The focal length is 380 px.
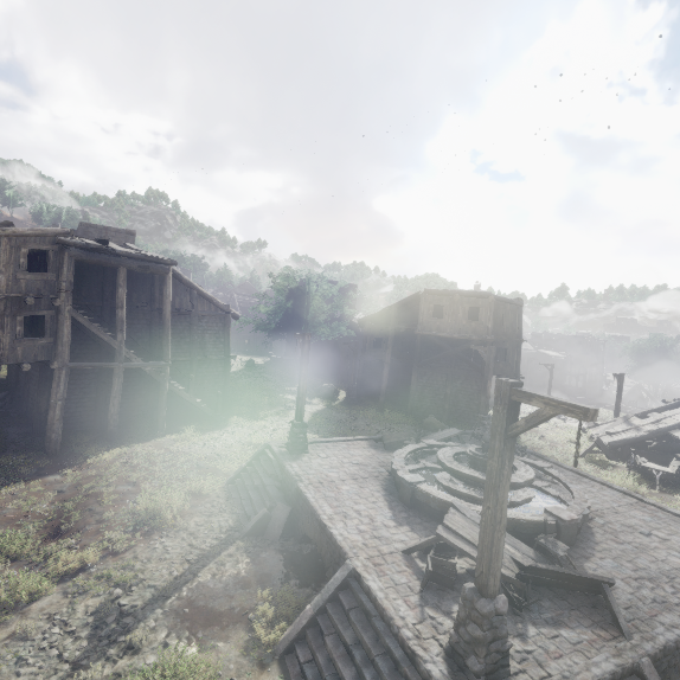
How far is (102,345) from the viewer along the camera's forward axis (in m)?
19.9

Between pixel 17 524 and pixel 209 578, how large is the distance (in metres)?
7.45

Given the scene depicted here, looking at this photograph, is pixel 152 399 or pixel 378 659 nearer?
pixel 378 659

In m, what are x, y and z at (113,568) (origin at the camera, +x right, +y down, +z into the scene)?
(-5.96, 6.00, 10.08)

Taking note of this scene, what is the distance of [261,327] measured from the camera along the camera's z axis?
1435 inches

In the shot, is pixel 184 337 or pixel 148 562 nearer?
pixel 148 562

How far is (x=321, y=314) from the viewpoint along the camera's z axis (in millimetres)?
37349

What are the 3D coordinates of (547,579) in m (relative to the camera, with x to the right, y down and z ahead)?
(4.58, 5.29, 8.41)

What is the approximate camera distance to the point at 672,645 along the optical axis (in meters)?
7.15

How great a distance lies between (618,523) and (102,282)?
24185 millimetres

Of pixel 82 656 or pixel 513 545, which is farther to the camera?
pixel 513 545

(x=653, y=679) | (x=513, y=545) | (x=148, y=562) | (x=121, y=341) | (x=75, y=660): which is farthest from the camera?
(x=121, y=341)

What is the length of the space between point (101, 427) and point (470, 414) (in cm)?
2353

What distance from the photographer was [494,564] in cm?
624

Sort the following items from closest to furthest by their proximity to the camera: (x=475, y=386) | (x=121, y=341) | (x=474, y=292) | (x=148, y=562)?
(x=148, y=562), (x=121, y=341), (x=474, y=292), (x=475, y=386)

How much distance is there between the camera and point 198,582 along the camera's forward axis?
9849mm

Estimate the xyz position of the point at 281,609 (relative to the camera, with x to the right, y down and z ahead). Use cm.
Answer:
(-137, 633, 900)

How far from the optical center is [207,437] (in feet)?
66.7

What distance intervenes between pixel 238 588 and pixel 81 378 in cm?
1505

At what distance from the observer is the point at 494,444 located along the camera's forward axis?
624 centimetres

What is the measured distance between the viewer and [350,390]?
101ft

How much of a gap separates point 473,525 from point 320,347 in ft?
117

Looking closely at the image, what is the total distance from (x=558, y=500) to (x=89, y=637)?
41.7 feet
